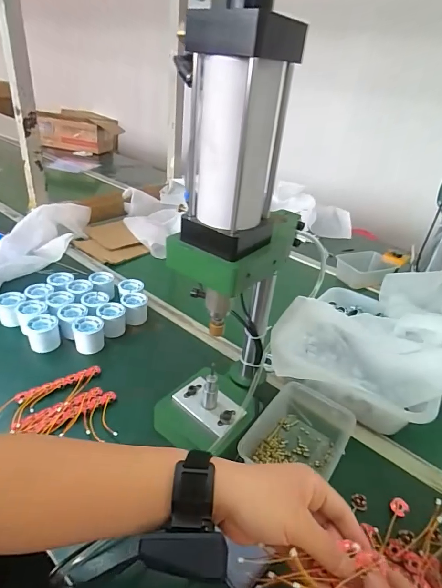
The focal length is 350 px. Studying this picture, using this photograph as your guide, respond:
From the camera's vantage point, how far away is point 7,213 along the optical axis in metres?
1.22

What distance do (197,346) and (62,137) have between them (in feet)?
6.18

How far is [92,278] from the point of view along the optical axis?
803 mm

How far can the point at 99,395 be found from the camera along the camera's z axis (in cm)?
57.4

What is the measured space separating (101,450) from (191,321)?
46.2 cm

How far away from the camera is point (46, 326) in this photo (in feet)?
2.16

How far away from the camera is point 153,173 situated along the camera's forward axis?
81.50 inches

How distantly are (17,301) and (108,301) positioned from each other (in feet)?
0.58

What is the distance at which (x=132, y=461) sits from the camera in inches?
12.81

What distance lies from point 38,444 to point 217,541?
0.18 metres

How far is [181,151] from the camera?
62.56 inches

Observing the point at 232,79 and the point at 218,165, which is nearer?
the point at 232,79

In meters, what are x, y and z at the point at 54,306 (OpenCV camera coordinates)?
(-0.338, 0.025, 0.709)

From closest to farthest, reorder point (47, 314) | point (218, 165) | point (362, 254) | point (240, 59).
point (240, 59)
point (218, 165)
point (47, 314)
point (362, 254)

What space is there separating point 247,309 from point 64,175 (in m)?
1.97

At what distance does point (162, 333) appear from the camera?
0.75 metres

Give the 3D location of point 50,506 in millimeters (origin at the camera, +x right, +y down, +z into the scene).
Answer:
(-150, 187, 308)

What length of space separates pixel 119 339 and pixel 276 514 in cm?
51.3

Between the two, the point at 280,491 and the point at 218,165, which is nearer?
the point at 280,491

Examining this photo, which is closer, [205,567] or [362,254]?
[205,567]

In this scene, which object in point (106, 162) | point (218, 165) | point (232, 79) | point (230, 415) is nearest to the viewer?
point (232, 79)

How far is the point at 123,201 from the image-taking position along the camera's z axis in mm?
1260

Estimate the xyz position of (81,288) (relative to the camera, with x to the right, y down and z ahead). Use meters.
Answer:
(-0.304, -0.013, 0.762)
